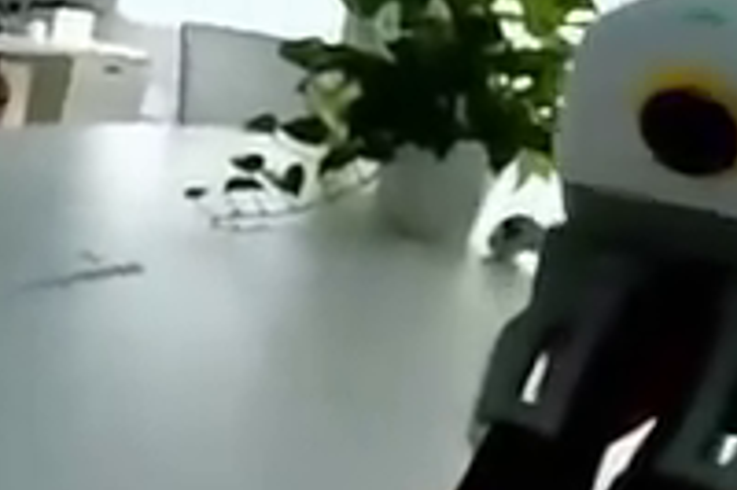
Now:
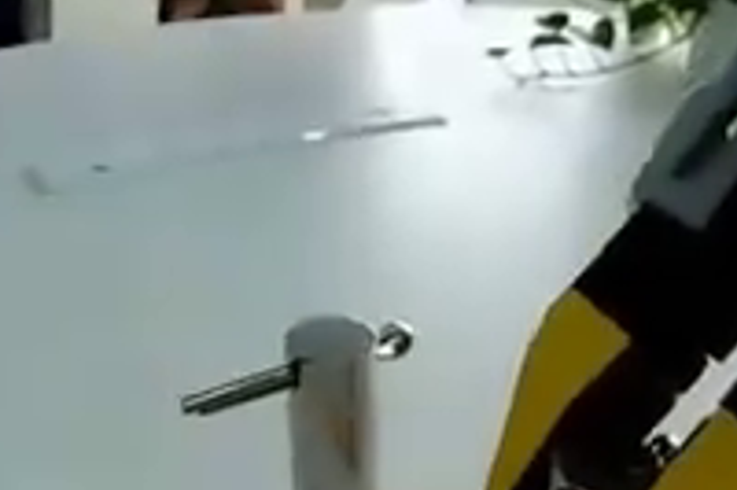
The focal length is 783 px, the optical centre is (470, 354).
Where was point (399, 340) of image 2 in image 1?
out of view
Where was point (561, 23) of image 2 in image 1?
[256, 166]
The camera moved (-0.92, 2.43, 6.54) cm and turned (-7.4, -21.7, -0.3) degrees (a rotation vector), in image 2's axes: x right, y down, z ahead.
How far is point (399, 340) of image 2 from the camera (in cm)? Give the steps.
In image 1: out of view, so can't triangulate
Depth by eye ≈ 16.7 cm
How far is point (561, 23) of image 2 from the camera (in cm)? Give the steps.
In image 1: (256, 166)
Lens distortion: too large to triangulate
Depth by eye ≈ 71.7 cm
